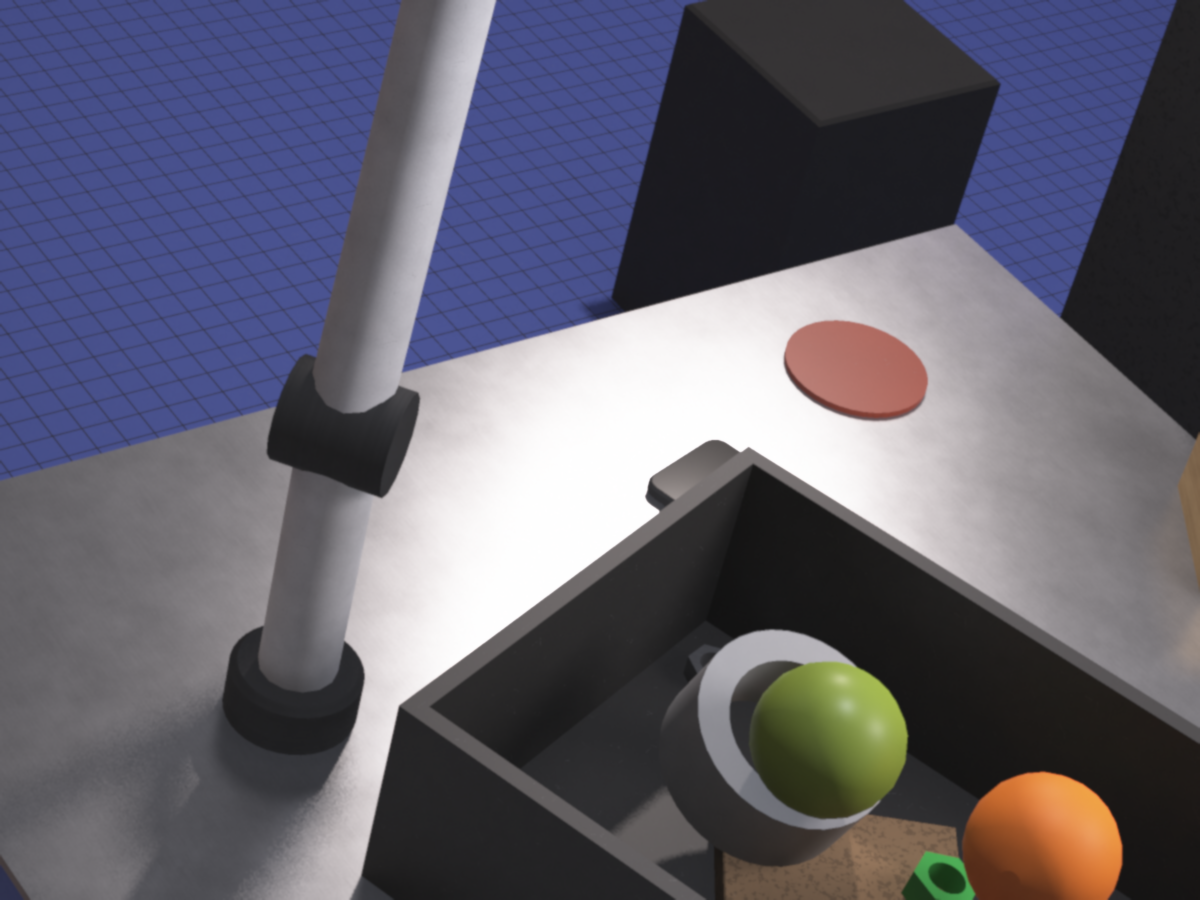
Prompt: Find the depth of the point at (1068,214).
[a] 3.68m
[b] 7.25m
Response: a

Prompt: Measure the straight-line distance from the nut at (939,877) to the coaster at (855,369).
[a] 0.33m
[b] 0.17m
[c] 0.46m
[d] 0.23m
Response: c

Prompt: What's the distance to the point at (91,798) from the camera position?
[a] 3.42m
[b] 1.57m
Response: b

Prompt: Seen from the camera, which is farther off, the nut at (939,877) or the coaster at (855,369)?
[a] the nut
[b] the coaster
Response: b

